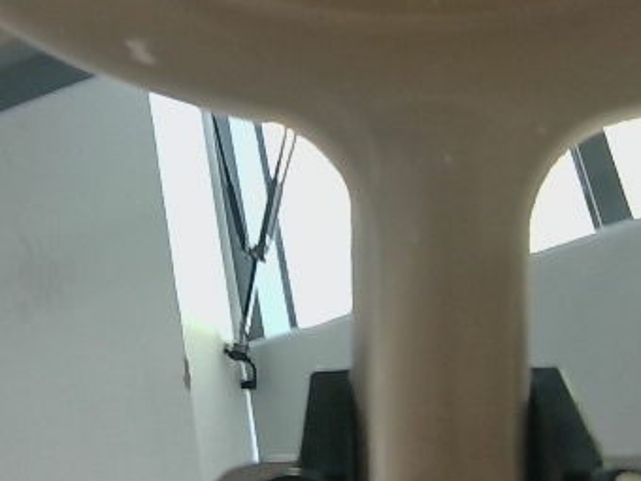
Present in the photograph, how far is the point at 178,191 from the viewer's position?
199.5 centimetres

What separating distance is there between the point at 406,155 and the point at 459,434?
0.151 ft

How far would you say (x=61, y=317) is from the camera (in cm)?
199.6

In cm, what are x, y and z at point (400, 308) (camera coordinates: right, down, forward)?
(1.3, 1.1, 14.1)

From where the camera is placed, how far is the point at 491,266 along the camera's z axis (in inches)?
5.51

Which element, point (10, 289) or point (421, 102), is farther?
point (10, 289)

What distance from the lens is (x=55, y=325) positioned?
2000 mm

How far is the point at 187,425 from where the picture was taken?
1.855 m

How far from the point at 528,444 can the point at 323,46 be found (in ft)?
0.288

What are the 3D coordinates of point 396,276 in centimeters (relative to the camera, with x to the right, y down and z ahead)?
(1.2, 0.6, 14.3)

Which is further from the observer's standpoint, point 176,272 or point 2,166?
point 2,166

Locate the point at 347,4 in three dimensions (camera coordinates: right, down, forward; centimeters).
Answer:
(0.6, -5.2, 19.3)

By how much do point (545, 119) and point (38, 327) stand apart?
199.1 cm

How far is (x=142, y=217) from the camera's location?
1945 mm

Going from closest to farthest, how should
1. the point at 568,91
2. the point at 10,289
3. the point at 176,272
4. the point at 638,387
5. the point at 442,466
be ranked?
the point at 442,466
the point at 568,91
the point at 638,387
the point at 176,272
the point at 10,289

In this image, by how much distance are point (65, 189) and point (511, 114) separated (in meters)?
1.980

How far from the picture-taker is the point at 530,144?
14.6cm

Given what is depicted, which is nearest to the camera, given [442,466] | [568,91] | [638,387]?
[442,466]

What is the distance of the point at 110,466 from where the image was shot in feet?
6.266

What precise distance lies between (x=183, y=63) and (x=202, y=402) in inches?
72.59

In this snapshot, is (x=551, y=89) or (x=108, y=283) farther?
(x=108, y=283)

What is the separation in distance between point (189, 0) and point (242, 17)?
0.037 feet

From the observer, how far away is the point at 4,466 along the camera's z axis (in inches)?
79.03
